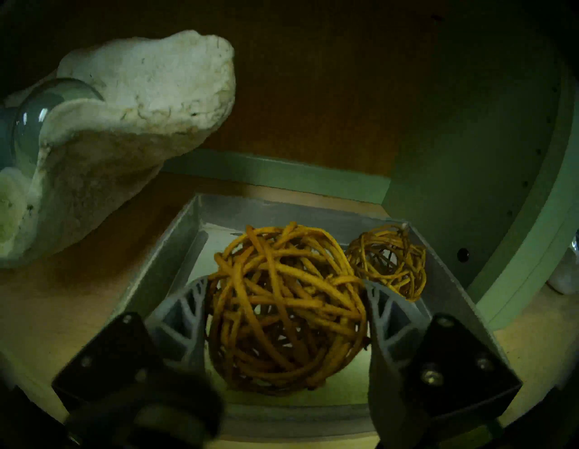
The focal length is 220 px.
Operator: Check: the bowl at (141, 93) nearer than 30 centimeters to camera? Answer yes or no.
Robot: yes
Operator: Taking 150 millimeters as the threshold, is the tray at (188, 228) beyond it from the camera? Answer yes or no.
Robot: yes
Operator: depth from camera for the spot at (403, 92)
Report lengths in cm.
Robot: 33.6 centimeters or so.
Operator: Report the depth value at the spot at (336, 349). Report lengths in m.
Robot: Roughly 0.082 meters from the viewpoint.
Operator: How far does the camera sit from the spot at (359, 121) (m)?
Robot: 0.365 meters.
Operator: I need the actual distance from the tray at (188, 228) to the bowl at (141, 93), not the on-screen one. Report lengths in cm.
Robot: Approximately 13.7 centimeters.
